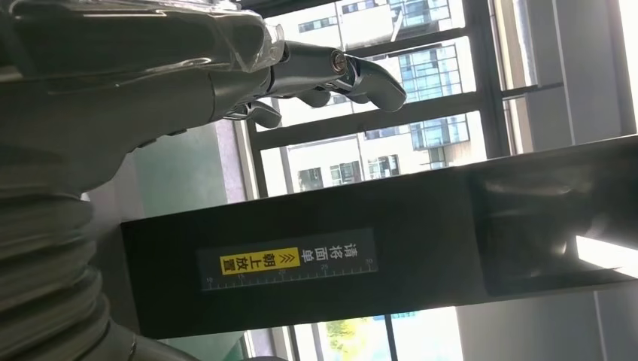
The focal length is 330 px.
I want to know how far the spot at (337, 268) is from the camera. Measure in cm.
31.8 cm.
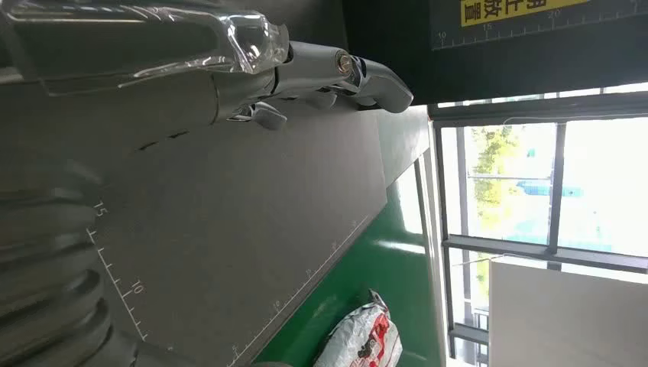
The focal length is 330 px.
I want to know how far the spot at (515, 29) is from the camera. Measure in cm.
26.4 cm.
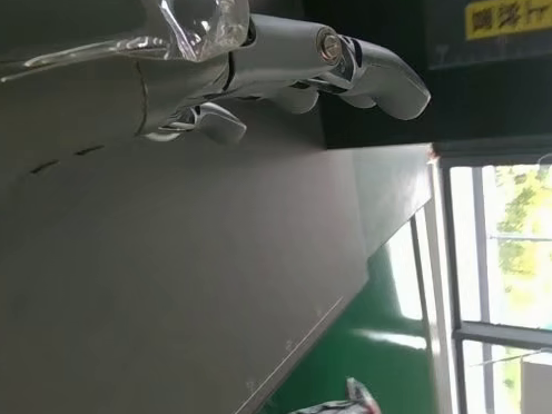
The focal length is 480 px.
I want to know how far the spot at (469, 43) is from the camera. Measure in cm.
30.0 cm.
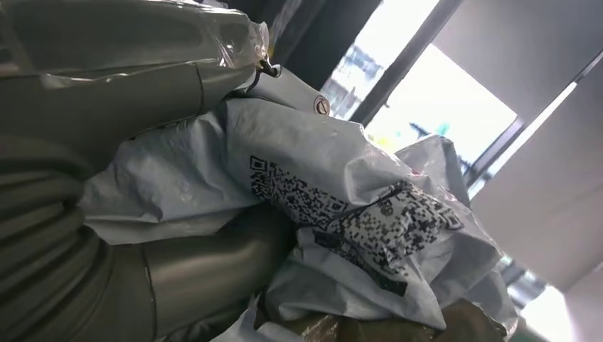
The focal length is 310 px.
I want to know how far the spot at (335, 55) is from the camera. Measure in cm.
29.5 cm.
